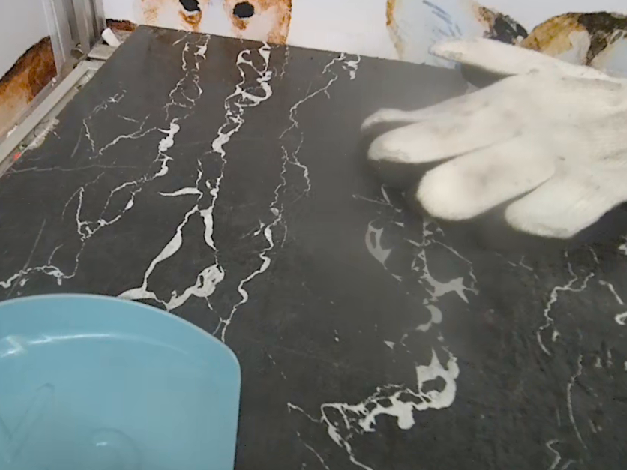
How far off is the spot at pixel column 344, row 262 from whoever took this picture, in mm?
259 millimeters
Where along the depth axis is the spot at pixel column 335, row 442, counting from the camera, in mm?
189 millimeters
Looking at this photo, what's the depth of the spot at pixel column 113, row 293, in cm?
22.3 centimeters
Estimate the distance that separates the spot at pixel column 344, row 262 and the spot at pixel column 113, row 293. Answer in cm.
11.4 centimeters
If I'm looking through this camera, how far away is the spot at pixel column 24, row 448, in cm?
16.2 centimeters
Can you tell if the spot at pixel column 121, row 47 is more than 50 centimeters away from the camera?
no
